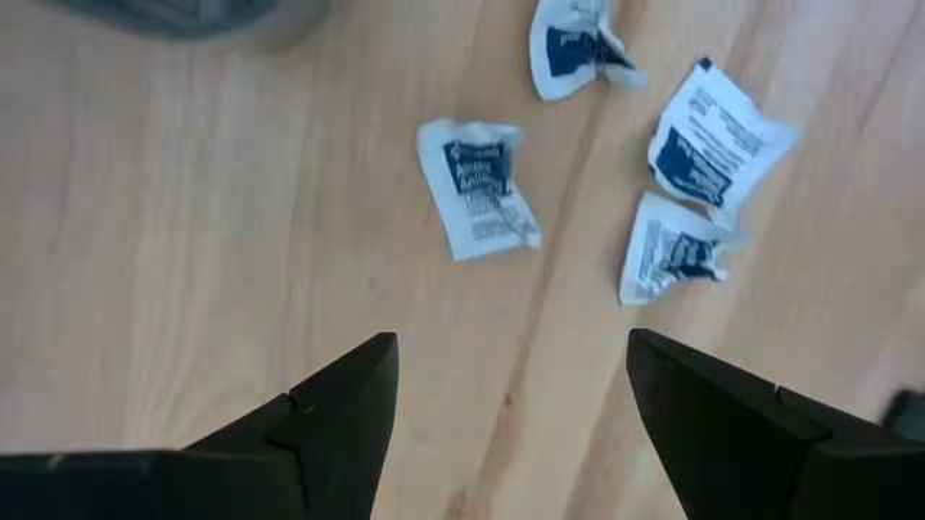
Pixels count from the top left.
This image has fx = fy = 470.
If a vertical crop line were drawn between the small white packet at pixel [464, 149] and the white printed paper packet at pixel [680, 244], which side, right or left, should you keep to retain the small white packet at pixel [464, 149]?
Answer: Left
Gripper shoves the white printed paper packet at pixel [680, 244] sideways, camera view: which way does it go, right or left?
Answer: Right
